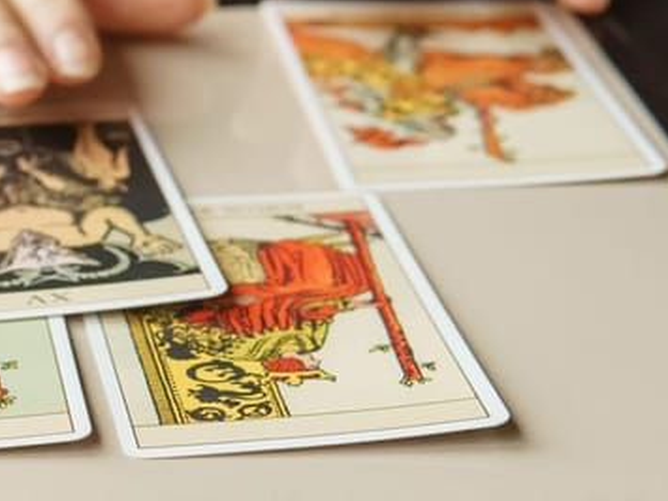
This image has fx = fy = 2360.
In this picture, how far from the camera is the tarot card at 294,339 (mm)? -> 465
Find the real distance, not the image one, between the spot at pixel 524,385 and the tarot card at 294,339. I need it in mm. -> 45
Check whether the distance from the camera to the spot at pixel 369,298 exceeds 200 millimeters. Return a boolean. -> true
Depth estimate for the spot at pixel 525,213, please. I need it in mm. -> 512
